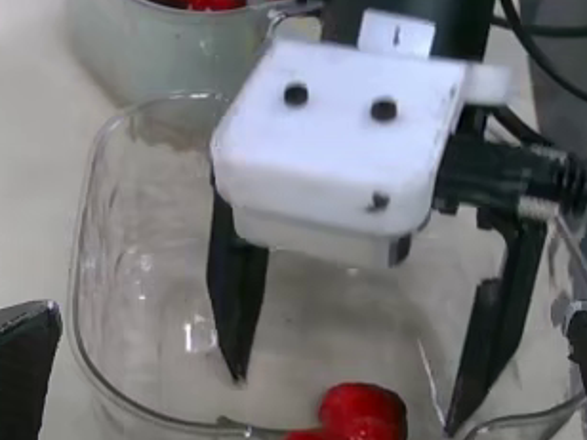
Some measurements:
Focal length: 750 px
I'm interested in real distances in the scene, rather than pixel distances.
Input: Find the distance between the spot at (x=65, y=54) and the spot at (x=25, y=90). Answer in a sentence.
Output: The distance is about 0.041 metres.
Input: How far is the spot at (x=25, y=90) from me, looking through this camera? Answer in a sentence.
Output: It's about 0.398 metres away.
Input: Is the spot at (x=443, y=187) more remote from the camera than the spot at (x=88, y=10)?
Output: Nope
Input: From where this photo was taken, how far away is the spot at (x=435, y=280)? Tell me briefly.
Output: Somewhere near 0.321 metres.
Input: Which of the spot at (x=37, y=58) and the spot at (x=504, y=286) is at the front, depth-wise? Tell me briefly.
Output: The spot at (x=504, y=286), by the look of it.
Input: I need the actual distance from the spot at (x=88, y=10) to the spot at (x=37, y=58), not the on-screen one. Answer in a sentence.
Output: My estimate is 0.068 metres.
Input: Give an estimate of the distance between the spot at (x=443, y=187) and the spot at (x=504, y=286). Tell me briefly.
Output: Close to 0.073 metres.
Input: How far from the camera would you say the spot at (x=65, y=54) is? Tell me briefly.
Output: 0.427 metres or so.
